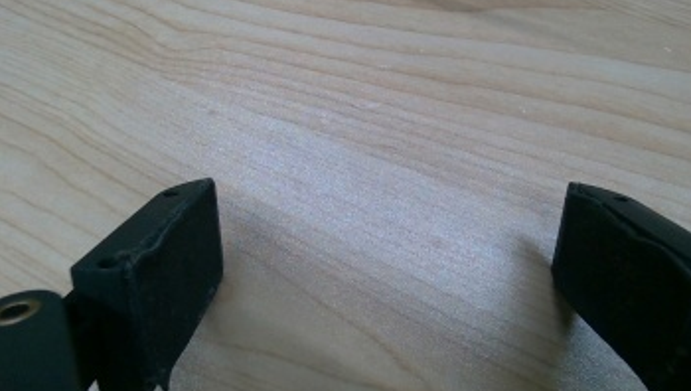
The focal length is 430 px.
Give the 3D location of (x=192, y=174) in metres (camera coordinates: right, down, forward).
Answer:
(-0.040, -0.006, 0.114)

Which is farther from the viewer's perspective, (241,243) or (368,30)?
(368,30)

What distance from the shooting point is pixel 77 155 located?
117 mm

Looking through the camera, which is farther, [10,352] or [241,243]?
[241,243]

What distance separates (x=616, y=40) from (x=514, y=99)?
0.145 feet

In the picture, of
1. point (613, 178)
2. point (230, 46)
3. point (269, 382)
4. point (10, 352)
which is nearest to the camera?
point (10, 352)

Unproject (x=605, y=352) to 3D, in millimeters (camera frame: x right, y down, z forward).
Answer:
(57, 34, 93)

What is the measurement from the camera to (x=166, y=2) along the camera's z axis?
143 millimetres

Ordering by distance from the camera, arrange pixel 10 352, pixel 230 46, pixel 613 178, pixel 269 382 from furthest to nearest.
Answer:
pixel 230 46, pixel 613 178, pixel 269 382, pixel 10 352

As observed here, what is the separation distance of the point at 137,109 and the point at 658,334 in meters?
0.130

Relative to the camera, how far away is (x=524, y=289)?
99 mm

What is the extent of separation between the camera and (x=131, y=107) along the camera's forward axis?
0.405ft

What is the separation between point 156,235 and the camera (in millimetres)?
63

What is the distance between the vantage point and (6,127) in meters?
0.121

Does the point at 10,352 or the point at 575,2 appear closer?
the point at 10,352

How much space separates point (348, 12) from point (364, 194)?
6.7cm

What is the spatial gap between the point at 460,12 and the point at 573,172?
0.212 feet

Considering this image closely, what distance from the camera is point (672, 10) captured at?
14.0 centimetres

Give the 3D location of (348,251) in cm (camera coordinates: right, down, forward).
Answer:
(0.1, 1.4, 10.4)

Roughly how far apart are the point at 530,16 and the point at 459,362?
11.1cm

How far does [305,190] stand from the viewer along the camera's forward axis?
0.365 feet

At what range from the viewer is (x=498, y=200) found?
0.359ft

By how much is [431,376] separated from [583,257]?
39 millimetres
